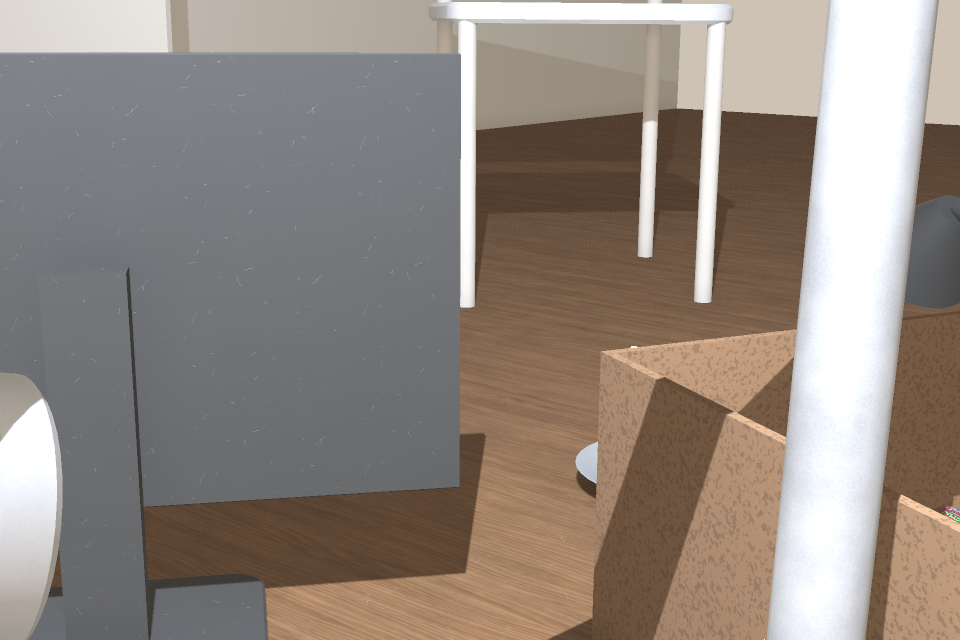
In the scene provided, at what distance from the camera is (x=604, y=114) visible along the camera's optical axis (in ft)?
18.120

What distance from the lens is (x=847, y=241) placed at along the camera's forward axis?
0.501 meters

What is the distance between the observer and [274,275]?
0.864 m

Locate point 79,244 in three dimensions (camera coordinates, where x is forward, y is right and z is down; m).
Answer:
(0.834, -0.266, -0.050)

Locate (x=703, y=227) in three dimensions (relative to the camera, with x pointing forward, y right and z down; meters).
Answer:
(1.965, 0.350, -0.145)

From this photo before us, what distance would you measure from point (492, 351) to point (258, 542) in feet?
2.183

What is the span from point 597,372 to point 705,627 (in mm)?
839

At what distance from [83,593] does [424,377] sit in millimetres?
278

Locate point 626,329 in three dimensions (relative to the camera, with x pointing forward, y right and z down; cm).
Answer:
(182.2, 21.3, 1.4)

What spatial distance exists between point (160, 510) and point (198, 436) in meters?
0.304

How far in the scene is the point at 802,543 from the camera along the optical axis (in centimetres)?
53.2

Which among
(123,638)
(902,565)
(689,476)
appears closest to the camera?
(902,565)

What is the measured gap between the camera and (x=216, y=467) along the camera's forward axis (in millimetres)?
888

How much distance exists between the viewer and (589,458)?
4.064 feet

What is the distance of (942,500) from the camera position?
1022mm

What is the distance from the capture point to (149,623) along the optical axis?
35.21 inches

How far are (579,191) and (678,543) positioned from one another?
246.7cm

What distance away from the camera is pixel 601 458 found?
34.67 inches

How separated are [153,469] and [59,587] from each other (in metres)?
0.172

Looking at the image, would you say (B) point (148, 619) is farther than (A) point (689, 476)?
Yes

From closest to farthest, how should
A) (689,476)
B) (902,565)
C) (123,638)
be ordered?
(902,565)
(689,476)
(123,638)

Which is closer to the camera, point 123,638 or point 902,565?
point 902,565
